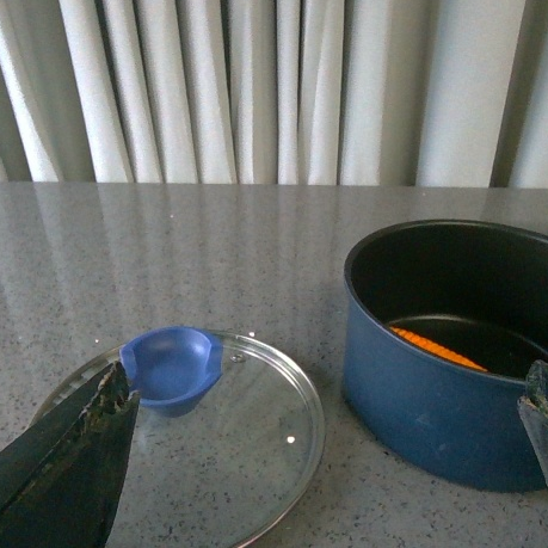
Do you know how far the fingertips are from the pot at (506, 296)?
Answer:
297 millimeters.
How far away from the viewer does the lid sit?
Answer:
260 millimeters.
Lateral shift needed to align the end effector with the lid?
Answer:
Left 39 millimeters.
wrist cam: the lid above or below the jaws' center line, how far
Answer:
Down 156 millimeters.
